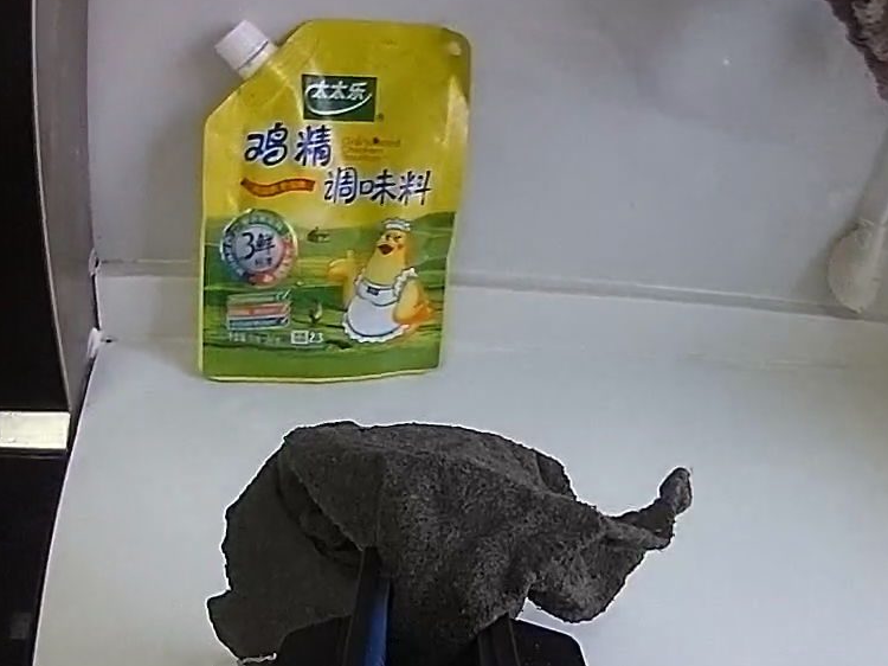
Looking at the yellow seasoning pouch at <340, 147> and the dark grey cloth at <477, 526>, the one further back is the yellow seasoning pouch.
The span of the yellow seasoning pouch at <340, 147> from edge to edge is 12.2cm.
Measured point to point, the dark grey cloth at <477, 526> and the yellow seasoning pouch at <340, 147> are 25.1cm apart.
